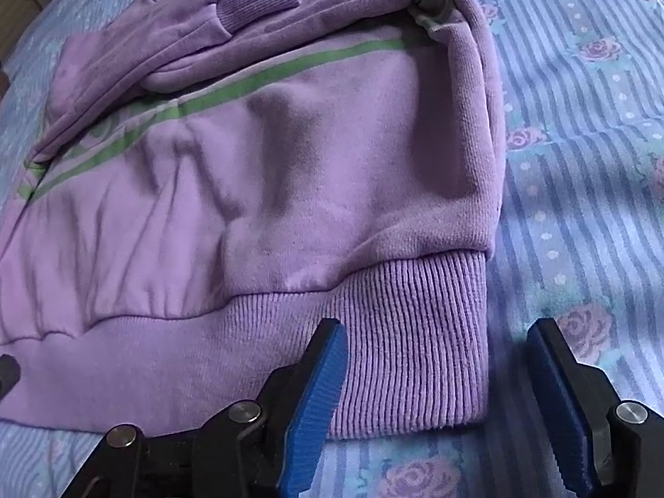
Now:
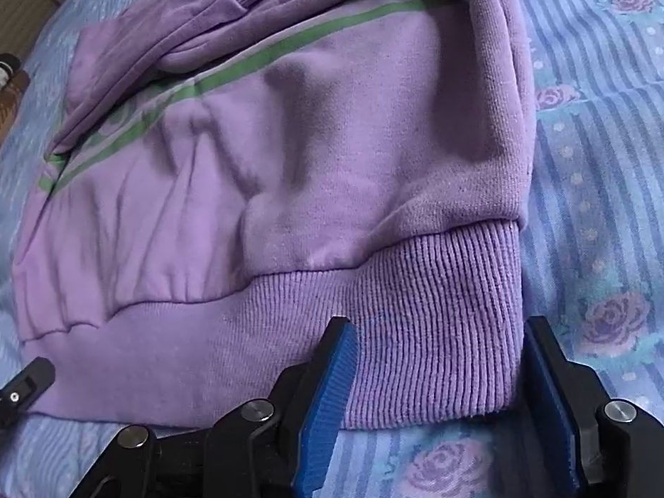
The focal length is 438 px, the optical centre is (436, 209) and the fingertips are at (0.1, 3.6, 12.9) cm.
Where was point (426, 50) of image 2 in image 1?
[404, 88]
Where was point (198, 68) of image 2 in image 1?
[182, 89]
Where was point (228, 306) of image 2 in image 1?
[206, 323]
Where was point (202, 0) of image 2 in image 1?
[189, 22]
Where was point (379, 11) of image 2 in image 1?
[361, 47]
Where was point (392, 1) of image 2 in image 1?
[373, 38]
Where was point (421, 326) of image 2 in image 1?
[391, 343]
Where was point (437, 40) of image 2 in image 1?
[415, 80]
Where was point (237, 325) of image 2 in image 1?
[215, 341]
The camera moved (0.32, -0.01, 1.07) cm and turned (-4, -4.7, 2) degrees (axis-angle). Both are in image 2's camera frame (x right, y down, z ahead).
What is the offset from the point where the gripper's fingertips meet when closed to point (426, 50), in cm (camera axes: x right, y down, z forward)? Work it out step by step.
Same point in image 1: (404, 88)
Lens distortion: small
Without the rotation = (404, 88) rotated by (4, 4.7, -2) degrees = (435, 55)
Shift in x = 435 − 426 = 9 px, too small to triangulate
Depth ≈ 16.5 cm
Right of the camera ≈ -0.4 cm
Down from the camera ≈ -6.3 cm
Offset = (right, down, depth) − fingertips = (-0.4, -6.3, 16.5) − (0.1, 3.6, 12.9) = (-0.5, -9.9, 3.6) cm
Is that point where the fingertips would close? no
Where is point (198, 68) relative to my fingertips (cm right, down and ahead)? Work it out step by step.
Same point in image 1: (182, 89)
Lens distortion: too large to triangulate
Depth ≈ 23.7 cm
Right of the camera ≈ -15.1 cm
Down from the camera ≈ -8.9 cm
Offset = (right, down, depth) − fingertips = (-15.1, -8.9, 23.7) − (0.1, 3.6, 12.9) = (-15.2, -12.5, 10.8) cm
Is that point where the fingertips would close? no
